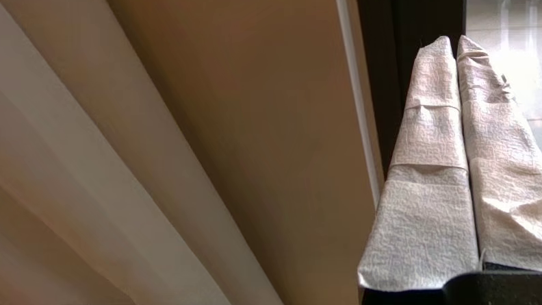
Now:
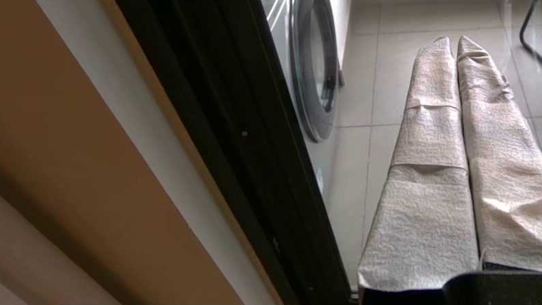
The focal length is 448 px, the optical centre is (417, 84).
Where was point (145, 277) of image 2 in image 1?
[305, 286]
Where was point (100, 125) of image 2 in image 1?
[342, 125]
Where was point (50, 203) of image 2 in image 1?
[238, 210]
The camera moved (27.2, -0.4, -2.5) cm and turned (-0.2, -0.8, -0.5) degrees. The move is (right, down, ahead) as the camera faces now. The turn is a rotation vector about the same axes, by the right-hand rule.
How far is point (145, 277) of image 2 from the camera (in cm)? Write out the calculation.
Match in image 1: (305, 286)
Lens distortion: small
Corrected for the turn = (305, 286) rotated by (0.2, 0.8, 0.5) degrees = (310, 282)
Parallax in x = 310 - 145 = 165 px
Pixels from centre = 310 - 417 = -107 px
Depth = (focal length * move right - pixels from centre * move ahead) / parallax = (448 * 27.2 - (-107) * (-2.5)) / 165 = (12185.6 - 267.5) / 165 = 11918.1 / 165 = 72.2 cm
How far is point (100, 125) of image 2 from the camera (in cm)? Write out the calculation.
Match in image 1: (342, 125)
Lens distortion: small
Corrected for the turn = (342, 125) rotated by (0.2, 0.8, 0.5) degrees = (348, 123)
Parallax in x = 348 - 100 = 248 px
Pixels from centre = 348 - 417 = -69 px
Depth = (focal length * move right - pixels from centre * move ahead) / parallax = (448 * 27.2 - (-69) * (-2.5)) / 248 = (12185.6 - 172.5) / 248 = 12013.1 / 248 = 48.4 cm
